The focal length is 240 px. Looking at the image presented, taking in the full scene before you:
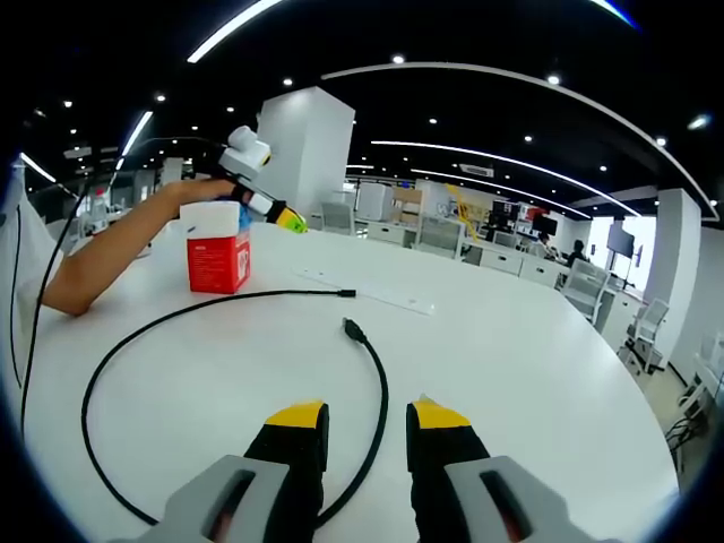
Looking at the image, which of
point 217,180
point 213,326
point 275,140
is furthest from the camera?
point 275,140

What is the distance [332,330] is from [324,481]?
0.195m

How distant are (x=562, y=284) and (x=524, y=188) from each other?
4.924 m

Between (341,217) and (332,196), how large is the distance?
35.7cm

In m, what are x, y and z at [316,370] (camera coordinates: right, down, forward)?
(-0.047, 0.083, 0.220)

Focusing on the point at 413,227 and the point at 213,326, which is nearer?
the point at 213,326

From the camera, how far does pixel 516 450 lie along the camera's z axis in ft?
0.442

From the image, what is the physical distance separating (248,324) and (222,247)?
5.28 inches

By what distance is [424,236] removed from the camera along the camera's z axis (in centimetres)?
226.2

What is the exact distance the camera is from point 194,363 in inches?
7.29

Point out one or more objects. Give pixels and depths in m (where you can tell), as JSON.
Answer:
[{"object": "white power strip", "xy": [375, 293], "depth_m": 0.439}, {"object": "black data cable", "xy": [134, 336]}, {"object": "white table", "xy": [509, 362], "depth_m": 0.266}]

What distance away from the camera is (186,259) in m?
0.468

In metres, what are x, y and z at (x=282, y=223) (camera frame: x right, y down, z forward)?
(-0.125, -0.095, 0.340)

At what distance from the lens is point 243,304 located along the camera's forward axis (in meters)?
0.321

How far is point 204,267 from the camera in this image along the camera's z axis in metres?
0.315

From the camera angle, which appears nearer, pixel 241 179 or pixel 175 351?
pixel 175 351

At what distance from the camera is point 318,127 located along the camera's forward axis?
2579 millimetres

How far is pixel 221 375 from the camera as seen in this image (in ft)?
0.603
